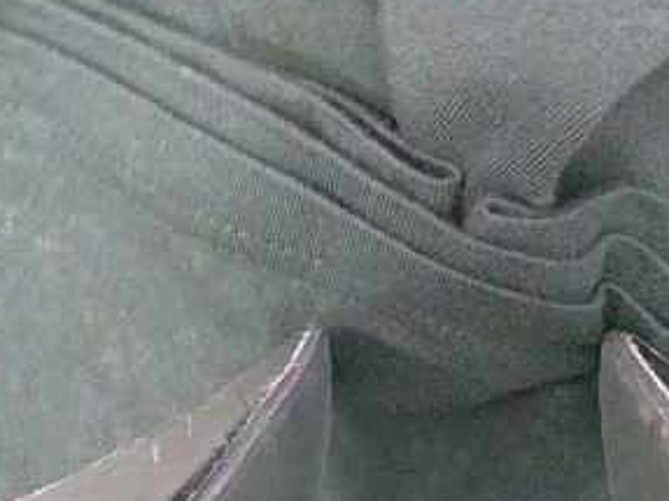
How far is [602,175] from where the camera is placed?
13.1 cm

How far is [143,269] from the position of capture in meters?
0.155

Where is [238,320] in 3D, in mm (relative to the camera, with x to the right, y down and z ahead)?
(-15, 11, 152)

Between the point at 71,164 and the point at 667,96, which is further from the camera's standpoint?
the point at 71,164

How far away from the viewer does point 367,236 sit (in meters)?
0.139

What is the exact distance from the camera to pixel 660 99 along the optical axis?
12.7 cm

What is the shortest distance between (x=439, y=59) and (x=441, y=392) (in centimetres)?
5.3

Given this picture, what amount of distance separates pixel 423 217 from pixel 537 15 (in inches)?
1.32

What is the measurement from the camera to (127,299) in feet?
0.517

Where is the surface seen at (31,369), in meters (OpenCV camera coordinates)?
(-0.051, 0.020, 0.165)

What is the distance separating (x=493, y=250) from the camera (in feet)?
0.438

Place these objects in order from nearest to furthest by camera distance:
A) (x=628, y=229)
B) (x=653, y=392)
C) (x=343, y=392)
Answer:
(x=653, y=392) → (x=628, y=229) → (x=343, y=392)

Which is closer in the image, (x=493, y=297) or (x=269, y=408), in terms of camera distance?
(x=269, y=408)

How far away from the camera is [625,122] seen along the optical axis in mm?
129

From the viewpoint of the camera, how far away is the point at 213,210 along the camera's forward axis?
0.146 metres

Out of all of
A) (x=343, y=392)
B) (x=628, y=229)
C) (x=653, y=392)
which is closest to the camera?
(x=653, y=392)

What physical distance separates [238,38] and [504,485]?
3.28 inches

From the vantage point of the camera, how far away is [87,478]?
0.092m

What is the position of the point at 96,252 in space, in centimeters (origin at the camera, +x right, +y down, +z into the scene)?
(-3.8, 0.0, 15.7)

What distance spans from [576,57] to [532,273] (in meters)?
0.032

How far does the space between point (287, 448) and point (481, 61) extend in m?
0.058

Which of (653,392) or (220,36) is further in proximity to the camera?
(220,36)
